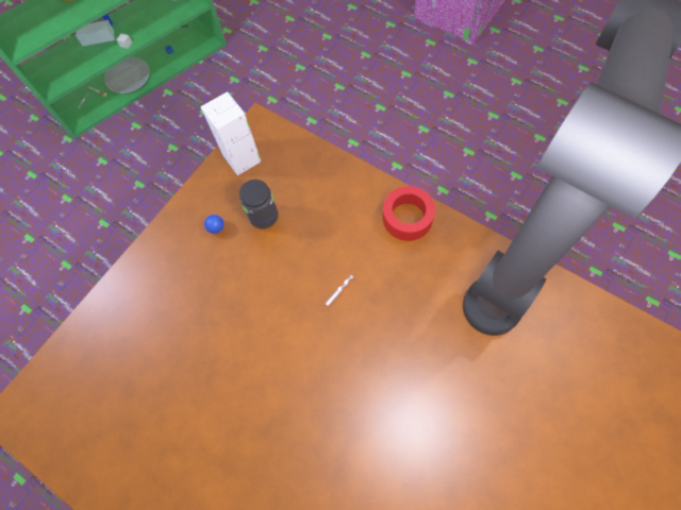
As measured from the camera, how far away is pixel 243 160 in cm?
124.8

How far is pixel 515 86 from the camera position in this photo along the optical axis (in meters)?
2.125

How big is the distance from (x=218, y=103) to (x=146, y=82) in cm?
127.5

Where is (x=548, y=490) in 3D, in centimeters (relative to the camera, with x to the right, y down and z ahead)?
(39.0, 44.2, 98.2)

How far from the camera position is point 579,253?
6.021 ft

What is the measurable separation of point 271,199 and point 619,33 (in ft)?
2.322

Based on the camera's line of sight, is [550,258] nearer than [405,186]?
Yes

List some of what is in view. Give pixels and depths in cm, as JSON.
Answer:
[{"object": "ball", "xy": [214, 223], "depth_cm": 118.6}, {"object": "box", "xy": [232, 133], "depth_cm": 114.8}, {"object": "jar", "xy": [259, 204], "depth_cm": 111.6}]

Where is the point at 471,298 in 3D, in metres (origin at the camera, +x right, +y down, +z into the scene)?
(0.275, 0.090, 1.097)

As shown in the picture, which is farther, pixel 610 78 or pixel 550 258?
pixel 550 258

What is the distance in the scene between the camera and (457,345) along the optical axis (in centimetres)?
109.5

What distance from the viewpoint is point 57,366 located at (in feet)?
3.676

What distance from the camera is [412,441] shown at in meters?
1.027

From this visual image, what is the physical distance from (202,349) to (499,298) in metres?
0.619

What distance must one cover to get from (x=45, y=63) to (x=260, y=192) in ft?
4.717

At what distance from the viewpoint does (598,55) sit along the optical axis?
7.099 ft

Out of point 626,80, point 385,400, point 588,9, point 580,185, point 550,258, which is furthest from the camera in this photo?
point 588,9

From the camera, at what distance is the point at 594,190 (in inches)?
19.63
